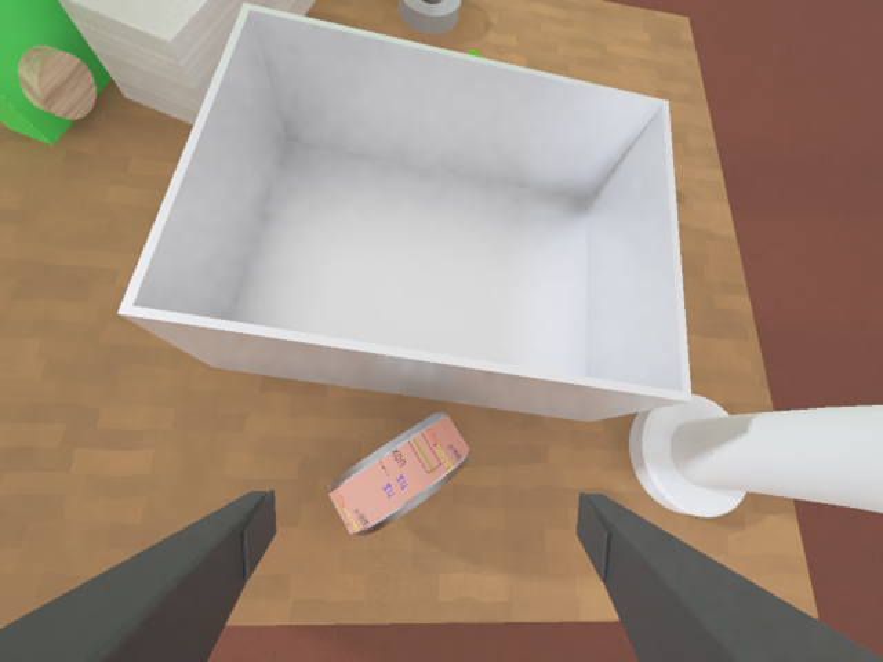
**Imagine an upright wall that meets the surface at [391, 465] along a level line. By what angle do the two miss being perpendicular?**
About 6°

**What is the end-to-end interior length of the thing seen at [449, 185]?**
About 27.7 cm

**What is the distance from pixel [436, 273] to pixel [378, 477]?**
About 18.0 cm

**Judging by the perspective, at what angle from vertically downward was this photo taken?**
About 20°

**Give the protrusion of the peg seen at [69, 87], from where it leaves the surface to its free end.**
About 1.5 cm

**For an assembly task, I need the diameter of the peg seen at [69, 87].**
About 4.6 cm

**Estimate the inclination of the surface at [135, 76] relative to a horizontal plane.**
About 90°

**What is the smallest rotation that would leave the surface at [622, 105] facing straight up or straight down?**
About 90°

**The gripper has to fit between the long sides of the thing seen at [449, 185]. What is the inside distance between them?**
About 20.1 cm

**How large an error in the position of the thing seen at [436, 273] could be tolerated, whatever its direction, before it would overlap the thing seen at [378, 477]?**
About 1.5 cm

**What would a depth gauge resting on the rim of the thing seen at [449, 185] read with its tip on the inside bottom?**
About 10.9 cm

